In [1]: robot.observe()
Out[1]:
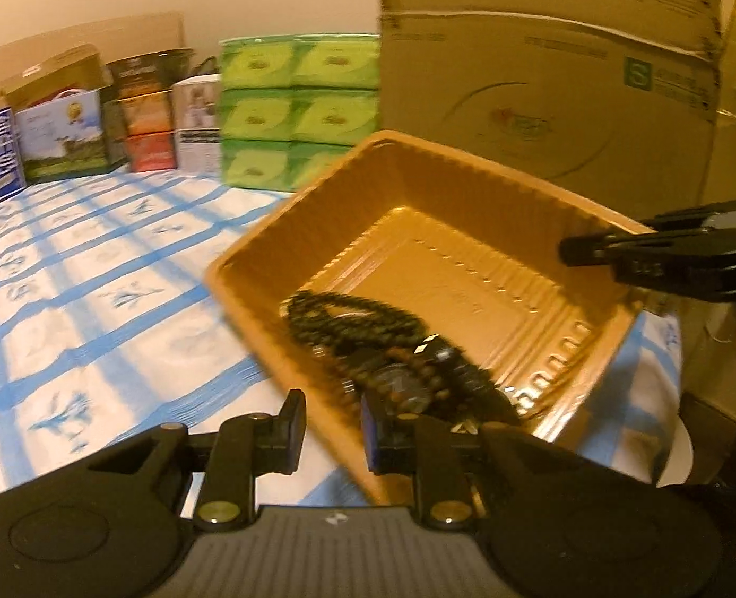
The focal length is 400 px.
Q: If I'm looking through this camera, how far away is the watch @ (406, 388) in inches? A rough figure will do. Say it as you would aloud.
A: eight inches
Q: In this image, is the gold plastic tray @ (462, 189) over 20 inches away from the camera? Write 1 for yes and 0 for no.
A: 0
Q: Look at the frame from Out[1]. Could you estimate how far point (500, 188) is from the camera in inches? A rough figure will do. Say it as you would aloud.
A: ten inches
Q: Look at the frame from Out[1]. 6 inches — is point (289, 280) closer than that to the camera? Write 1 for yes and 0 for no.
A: 0
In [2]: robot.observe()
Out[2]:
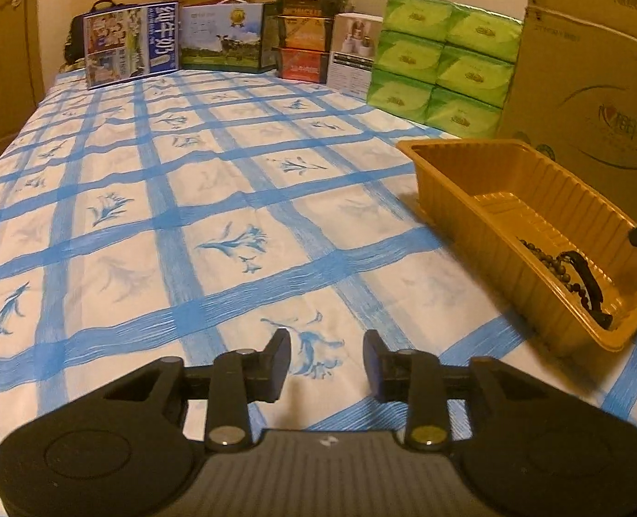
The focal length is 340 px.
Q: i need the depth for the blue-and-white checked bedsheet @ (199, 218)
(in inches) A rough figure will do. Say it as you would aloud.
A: twelve inches
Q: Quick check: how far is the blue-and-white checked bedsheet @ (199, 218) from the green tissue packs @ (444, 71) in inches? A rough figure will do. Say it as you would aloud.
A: nineteen inches
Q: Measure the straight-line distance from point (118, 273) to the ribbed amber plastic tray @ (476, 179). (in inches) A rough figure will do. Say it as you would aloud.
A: fifteen inches
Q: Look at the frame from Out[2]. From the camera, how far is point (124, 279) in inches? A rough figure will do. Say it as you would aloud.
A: nine inches
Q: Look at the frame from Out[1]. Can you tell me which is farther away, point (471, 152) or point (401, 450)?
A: point (471, 152)
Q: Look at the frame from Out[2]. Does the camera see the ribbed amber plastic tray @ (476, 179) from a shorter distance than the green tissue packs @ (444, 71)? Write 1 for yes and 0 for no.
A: 1
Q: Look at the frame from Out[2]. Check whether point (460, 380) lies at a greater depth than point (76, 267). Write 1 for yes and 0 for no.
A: 0
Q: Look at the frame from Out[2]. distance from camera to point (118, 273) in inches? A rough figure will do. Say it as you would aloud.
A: nine inches
